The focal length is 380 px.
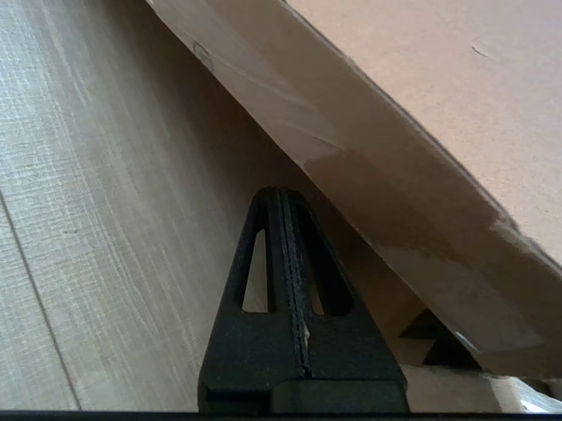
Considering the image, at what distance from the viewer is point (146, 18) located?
19.7 centimetres

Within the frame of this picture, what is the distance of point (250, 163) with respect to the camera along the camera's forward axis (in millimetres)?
215

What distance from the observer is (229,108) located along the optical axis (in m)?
0.215

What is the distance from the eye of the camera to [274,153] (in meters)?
0.226
